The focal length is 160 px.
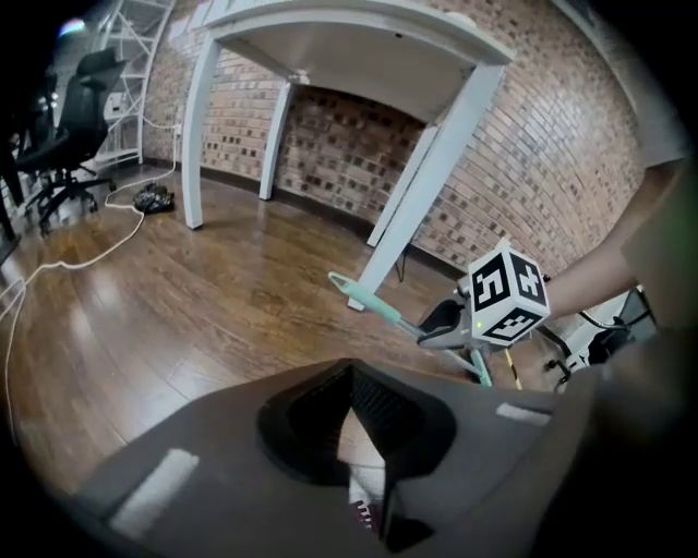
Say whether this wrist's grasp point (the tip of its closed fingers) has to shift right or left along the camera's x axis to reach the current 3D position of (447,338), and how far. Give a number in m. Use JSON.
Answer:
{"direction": "right", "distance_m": 0.137}

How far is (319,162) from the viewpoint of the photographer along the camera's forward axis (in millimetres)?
800

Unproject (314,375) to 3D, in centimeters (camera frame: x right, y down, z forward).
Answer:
(-1.9, 5.4, 8.2)

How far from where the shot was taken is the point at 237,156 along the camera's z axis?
0.819m

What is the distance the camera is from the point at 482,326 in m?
0.139

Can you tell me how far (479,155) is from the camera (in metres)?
0.599

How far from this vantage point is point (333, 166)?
0.800 m

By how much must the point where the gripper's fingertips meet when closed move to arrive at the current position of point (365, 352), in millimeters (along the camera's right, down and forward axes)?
(39, 150, 317)

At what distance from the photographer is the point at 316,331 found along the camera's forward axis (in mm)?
422

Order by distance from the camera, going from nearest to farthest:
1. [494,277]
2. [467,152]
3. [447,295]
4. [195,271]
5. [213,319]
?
1. [494,277]
2. [447,295]
3. [213,319]
4. [195,271]
5. [467,152]

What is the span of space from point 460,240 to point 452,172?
40.4cm

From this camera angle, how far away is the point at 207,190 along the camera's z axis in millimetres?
794

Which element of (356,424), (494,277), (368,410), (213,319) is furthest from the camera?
(213,319)

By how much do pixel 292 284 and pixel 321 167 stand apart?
714 millimetres

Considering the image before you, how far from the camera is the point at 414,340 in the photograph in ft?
1.705

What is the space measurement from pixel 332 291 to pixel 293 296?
13.4 cm

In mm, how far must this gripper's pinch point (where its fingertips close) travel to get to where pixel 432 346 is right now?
180

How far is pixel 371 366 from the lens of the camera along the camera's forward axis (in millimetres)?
94

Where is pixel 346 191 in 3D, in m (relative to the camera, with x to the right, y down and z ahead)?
(-0.014, -0.499, 0.870)

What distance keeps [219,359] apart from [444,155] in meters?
0.620

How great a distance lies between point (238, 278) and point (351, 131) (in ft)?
2.845

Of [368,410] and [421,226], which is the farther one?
[421,226]

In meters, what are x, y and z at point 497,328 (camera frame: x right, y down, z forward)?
(0.152, 0.051, 0.130)

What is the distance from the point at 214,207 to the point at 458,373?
1.310 metres

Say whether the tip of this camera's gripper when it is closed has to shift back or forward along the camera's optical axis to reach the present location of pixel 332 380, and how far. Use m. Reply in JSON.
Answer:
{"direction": "back", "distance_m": 0.029}

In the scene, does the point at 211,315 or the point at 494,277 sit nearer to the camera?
the point at 494,277
